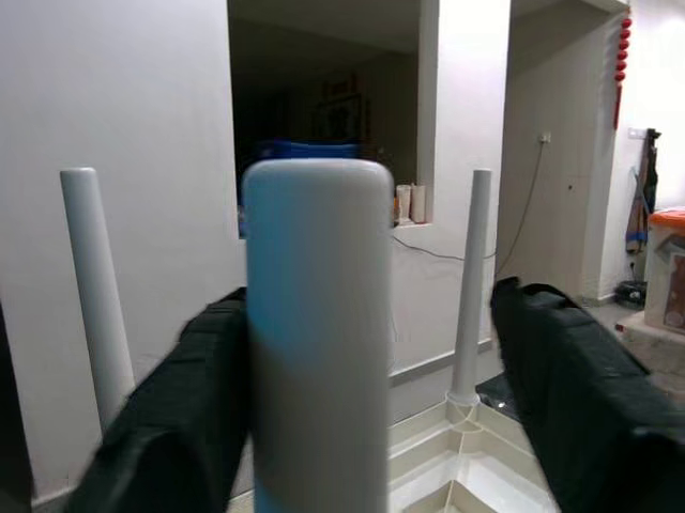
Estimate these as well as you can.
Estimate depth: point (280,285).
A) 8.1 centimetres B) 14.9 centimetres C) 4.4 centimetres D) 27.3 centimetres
A
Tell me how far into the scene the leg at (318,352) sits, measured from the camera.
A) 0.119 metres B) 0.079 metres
B
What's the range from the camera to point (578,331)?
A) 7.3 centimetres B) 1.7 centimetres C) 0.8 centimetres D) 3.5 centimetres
A
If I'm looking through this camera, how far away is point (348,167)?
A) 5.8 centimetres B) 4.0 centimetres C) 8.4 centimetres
C
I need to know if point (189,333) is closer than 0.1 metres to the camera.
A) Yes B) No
A
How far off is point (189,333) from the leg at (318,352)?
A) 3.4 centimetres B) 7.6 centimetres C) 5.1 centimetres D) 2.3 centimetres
D
